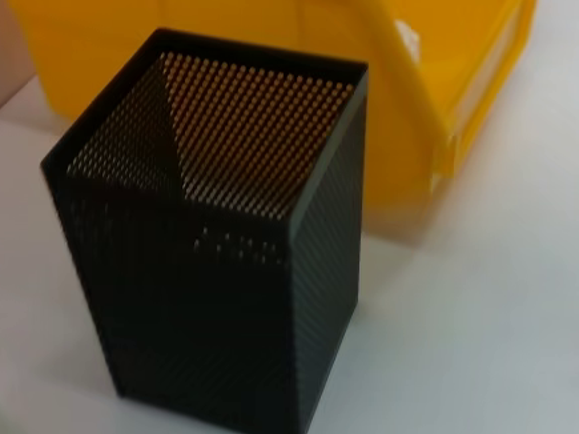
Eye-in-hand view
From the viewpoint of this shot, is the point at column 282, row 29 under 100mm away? no
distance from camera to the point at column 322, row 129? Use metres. Around 0.26m.
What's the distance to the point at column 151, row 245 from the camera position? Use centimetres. Somewhere near 22cm.
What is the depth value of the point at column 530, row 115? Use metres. Close to 0.40m.
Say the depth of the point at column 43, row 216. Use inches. 14in from the camera.
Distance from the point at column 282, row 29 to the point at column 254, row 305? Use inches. Looks like 5in.
